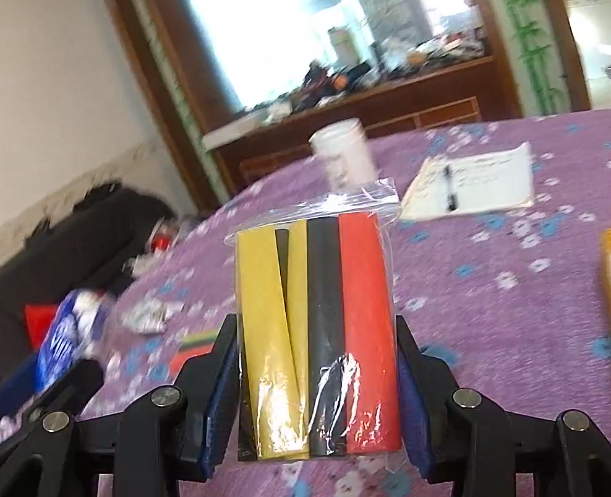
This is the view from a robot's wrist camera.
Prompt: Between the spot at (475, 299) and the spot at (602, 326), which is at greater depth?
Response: the spot at (475, 299)

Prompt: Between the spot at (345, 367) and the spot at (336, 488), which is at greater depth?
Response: the spot at (336, 488)

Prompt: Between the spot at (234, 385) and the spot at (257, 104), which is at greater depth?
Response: the spot at (257, 104)

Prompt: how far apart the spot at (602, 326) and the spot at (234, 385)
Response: 25 centimeters

